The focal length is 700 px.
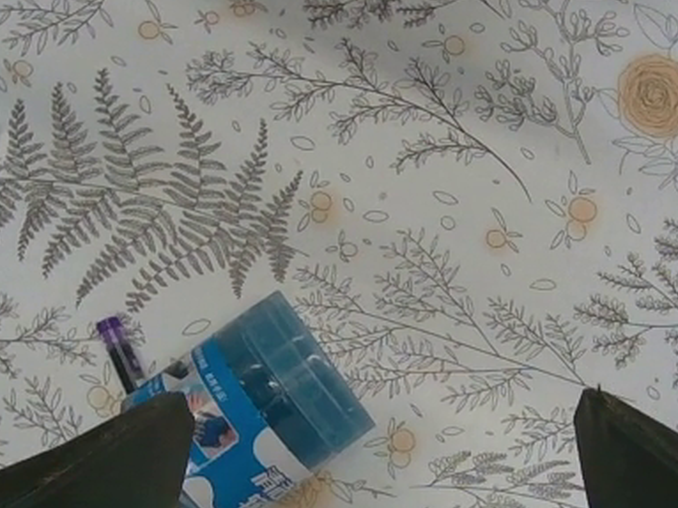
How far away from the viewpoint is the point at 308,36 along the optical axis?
0.320 metres

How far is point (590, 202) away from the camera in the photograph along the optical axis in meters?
0.310

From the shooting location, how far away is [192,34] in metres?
0.319

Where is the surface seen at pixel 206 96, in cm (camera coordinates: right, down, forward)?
(-5.7, -6.8, 31.5)

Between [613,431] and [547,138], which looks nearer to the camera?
[613,431]

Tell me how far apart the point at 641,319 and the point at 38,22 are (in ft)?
0.969

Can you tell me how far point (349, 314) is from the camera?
0.301 meters

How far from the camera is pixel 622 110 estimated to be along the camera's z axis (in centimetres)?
31.7

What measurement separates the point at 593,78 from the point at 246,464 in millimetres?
229

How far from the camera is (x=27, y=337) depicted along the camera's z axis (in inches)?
11.70

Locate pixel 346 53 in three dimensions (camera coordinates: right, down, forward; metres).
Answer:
(0.004, -0.088, 0.319)

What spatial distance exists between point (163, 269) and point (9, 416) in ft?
0.287

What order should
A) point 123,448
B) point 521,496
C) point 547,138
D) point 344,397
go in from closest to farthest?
point 123,448, point 344,397, point 521,496, point 547,138

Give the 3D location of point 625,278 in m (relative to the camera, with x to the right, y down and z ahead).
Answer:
(0.129, 0.011, 0.305)

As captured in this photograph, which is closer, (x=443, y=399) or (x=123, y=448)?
(x=123, y=448)

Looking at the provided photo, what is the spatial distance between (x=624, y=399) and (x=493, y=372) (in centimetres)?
6.1

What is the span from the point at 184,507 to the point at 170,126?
16.3 cm

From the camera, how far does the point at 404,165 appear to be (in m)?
0.311

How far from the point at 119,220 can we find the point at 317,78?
10.6 cm

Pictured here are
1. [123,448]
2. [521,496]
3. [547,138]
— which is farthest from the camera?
[547,138]

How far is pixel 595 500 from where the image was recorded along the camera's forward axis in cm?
13.0

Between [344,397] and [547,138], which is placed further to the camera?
[547,138]

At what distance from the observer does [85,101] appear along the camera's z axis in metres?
0.313
